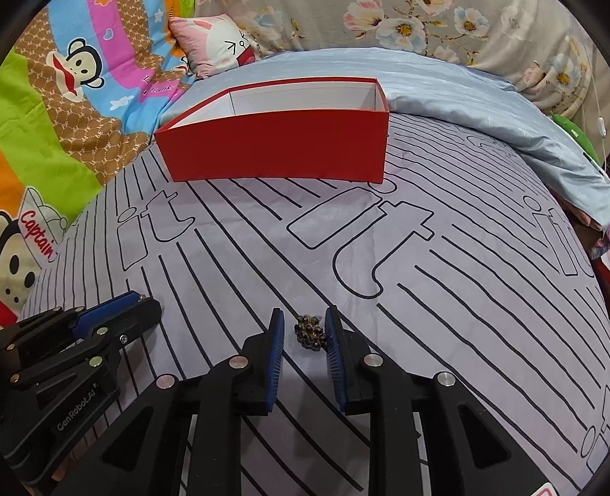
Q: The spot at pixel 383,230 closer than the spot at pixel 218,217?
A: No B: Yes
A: B
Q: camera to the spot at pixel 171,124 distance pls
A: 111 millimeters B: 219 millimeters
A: B
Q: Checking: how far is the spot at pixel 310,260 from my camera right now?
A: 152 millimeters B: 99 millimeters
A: A
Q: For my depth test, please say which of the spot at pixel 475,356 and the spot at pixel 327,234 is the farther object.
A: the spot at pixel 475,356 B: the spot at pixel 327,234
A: B
